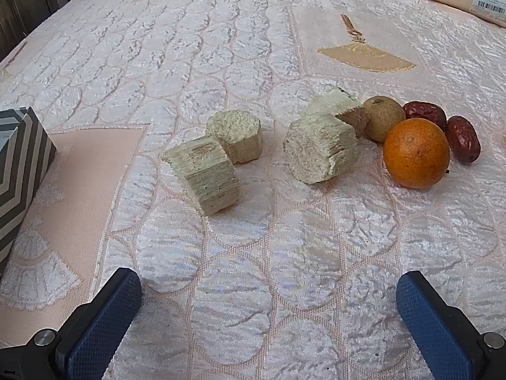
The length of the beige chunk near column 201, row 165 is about 3.1 cm.
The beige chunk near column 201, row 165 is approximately 2.0 cm in width.
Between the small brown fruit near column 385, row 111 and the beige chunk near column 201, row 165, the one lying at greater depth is the small brown fruit.
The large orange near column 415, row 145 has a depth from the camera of 12.1 cm.
